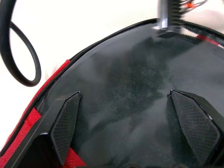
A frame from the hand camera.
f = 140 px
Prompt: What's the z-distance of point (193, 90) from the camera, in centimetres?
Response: 10.3 cm

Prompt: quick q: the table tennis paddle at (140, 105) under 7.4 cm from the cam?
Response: no

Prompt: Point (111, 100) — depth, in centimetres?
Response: 10.4 cm

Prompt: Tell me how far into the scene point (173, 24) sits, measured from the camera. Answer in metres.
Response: 0.123 m

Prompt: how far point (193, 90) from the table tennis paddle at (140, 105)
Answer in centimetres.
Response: 4.3 cm

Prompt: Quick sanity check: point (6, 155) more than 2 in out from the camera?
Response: yes

